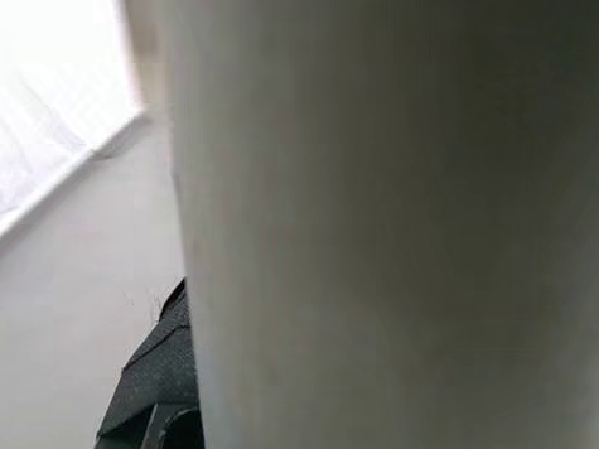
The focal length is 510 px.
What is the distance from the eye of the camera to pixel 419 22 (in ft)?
0.13

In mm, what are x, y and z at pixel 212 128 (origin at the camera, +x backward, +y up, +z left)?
(-48, 9, 8)

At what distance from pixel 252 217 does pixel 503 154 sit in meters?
0.02

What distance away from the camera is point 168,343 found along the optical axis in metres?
0.08

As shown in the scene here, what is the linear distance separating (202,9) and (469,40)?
0.92 inches

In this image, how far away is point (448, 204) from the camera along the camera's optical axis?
44mm

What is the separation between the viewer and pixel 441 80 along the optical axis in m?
0.04

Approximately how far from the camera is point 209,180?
51mm

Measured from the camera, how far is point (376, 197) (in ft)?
0.15

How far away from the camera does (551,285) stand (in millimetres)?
47

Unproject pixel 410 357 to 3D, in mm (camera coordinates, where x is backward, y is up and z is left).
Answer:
(-52, -13, -11)

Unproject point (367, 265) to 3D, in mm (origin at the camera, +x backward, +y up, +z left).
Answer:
(-48, -4, -6)

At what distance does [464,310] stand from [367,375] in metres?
0.01

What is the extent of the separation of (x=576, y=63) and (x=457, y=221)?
16mm

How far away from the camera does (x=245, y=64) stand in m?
0.04

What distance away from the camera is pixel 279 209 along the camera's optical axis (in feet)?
0.16

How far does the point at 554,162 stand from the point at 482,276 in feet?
0.04

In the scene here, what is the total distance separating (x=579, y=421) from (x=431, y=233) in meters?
0.03
